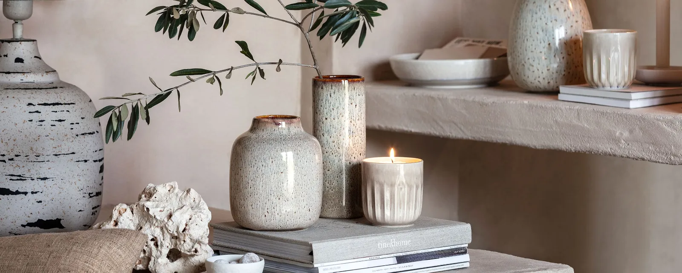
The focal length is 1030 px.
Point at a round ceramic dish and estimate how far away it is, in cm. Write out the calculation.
Position in the image: (449, 71)
Endpoints: (391, 68), (509, 74)
Size in the image = √((509 - 391)² + (74 - 68)²) = 118 px
Physical size ≈ 20.3 cm
Distance from the camera = focal length · physical size / size in the image = 1030 · 20.3 / 118 = 177.2 cm
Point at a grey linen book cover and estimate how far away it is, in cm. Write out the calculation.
Position in the image: (344, 239)
Endpoints: (215, 244), (470, 235)
Size in the image = √((470 - 215)² + (244 - 235)²) = 255 px
Physical size ≈ 29.4 cm
Distance from the camera = focal length · physical size / size in the image = 1030 · 29.4 / 255 = 118.8 cm
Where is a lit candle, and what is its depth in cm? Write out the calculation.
Position in the image: (392, 190)
Endpoints: (391, 226), (394, 149)
Size in the image = √((394 - 391)² + (226 - 149)²) = 77 px
Physical size ≈ 8.9 cm
Distance from the camera = focal length · physical size / size in the image = 1030 · 8.9 / 77 = 119.1 cm
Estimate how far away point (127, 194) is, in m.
1.73
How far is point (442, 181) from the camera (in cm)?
218.1
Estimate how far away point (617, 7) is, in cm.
191.8
